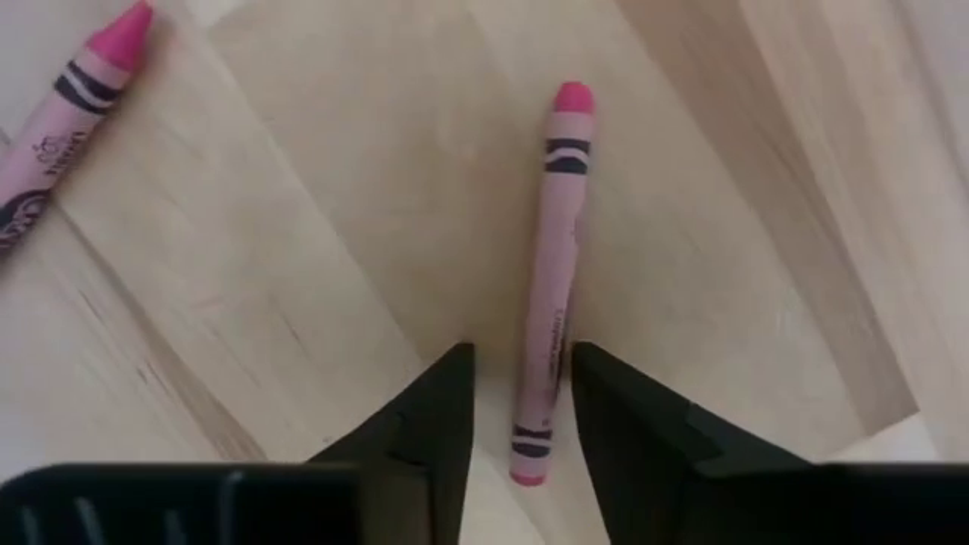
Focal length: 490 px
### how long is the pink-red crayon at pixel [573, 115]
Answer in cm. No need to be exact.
Maybe 9 cm.

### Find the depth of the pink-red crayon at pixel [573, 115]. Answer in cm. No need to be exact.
It's about 10 cm away.

